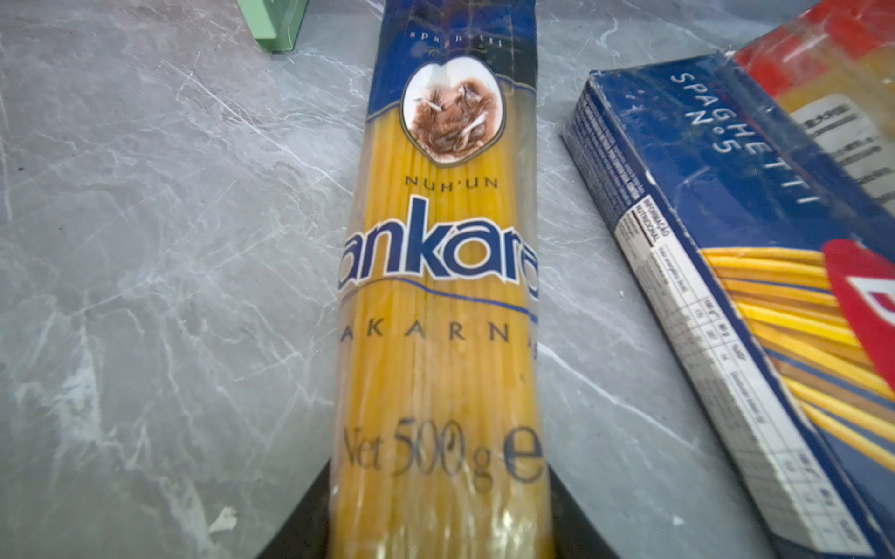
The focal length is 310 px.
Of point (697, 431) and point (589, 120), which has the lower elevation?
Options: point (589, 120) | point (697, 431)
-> point (697, 431)
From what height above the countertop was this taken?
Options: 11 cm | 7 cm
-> 11 cm
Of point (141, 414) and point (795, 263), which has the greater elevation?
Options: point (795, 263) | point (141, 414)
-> point (795, 263)
